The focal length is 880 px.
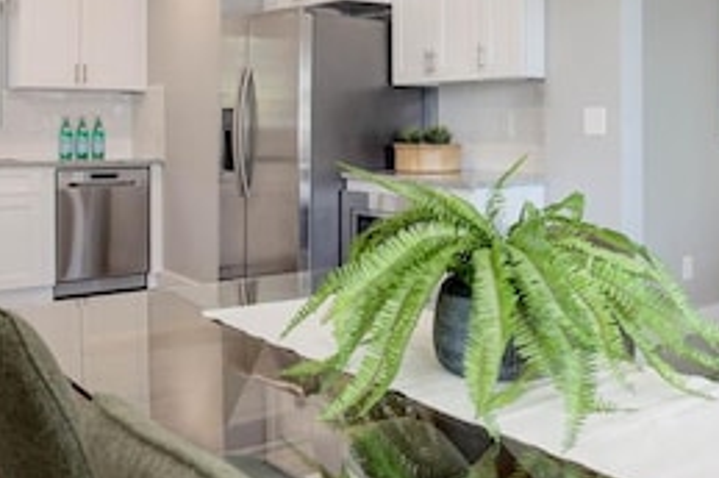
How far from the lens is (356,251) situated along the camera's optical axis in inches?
58.0

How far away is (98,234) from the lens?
19.6 feet

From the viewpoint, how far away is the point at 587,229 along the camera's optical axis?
1.44m

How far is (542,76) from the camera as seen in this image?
152 inches

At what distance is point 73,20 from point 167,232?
4.91 ft

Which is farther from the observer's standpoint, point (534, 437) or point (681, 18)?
point (681, 18)

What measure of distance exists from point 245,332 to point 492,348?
3.24 feet

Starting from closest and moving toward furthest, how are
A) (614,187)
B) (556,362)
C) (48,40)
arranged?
(556,362) < (614,187) < (48,40)

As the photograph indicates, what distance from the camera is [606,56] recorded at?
3517 millimetres

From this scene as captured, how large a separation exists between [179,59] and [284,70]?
1410 millimetres

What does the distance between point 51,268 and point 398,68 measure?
2567 mm

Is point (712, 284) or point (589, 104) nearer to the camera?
point (589, 104)

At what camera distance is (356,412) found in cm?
150

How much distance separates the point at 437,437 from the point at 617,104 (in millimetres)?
2452

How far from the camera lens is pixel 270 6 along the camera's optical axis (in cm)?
533

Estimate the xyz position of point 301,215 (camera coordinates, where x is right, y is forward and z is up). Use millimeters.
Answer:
(-266, 4571, 132)

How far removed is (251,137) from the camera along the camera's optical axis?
4.97 m

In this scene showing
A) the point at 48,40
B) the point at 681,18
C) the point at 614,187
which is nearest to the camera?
the point at 614,187

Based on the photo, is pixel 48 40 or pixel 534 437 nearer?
pixel 534 437

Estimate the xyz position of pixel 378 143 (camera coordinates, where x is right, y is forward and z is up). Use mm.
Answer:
(121, 4847, 529)

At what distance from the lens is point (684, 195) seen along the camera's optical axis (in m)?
4.34

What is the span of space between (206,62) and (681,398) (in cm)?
454

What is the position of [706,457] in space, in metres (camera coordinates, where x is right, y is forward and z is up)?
(0.47, 1.17, -0.29)
